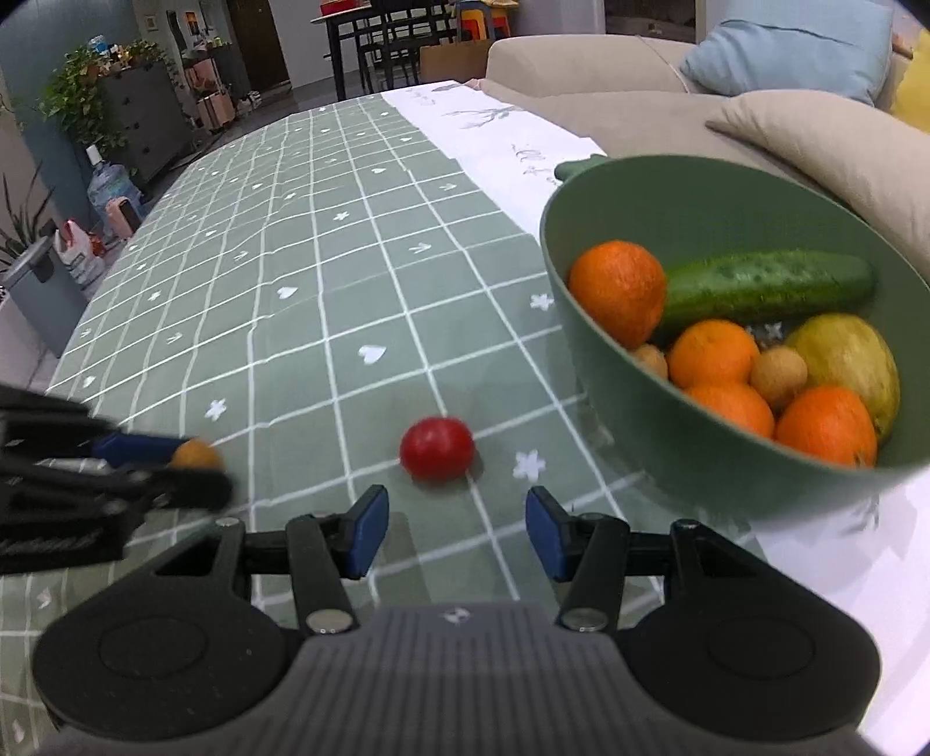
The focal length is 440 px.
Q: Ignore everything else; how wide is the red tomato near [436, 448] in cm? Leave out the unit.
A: 3.0
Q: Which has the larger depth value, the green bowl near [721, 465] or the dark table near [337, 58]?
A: dark table
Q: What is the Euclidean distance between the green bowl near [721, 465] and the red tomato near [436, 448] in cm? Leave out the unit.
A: 10.2
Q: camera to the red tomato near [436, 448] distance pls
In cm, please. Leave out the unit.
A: 16.6
